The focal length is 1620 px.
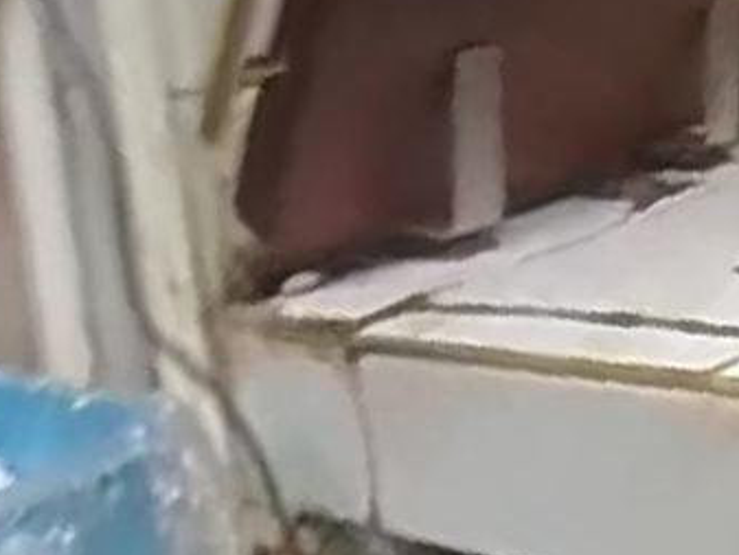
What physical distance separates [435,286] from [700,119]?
0.643 feet

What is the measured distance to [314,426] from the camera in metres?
0.572

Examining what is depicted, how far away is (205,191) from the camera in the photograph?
1.891 ft

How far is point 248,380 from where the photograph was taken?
591mm

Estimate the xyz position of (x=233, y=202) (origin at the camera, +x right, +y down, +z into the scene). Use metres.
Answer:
(-0.046, -0.026, 0.574)

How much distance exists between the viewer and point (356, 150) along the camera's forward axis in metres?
0.575

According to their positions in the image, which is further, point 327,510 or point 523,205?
point 523,205

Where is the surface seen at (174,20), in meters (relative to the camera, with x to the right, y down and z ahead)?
(-0.067, -0.090, 0.578)

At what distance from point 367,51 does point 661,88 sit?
0.613ft

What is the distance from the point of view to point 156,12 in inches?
22.65

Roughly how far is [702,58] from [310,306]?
23.9 centimetres

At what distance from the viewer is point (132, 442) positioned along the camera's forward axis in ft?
1.625

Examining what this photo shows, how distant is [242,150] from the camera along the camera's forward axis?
0.569 metres

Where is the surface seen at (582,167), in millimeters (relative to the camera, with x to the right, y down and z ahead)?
(89, -46, 679)

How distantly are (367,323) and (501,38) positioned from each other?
4.76 inches

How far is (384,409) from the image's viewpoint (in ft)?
1.807

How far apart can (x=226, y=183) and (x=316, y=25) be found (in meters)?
0.071

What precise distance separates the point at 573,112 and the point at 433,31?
0.104 meters

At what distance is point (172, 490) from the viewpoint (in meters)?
0.497
